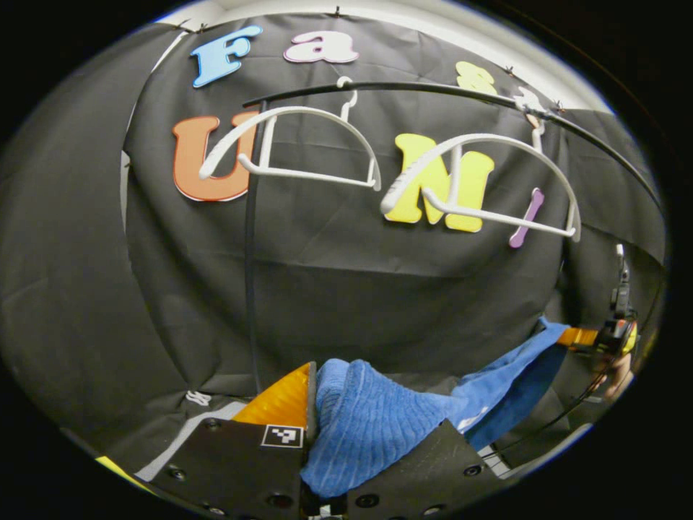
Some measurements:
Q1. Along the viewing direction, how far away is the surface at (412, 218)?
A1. 61.9 cm

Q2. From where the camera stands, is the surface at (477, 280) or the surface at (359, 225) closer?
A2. the surface at (359, 225)

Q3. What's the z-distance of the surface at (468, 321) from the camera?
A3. 81.4 cm

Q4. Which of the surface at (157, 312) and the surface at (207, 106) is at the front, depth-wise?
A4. the surface at (207, 106)

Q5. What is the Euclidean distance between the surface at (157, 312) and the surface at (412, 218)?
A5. 88.1 cm

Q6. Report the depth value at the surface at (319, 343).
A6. 74.9 cm

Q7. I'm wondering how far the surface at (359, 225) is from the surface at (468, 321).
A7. 63.8 cm

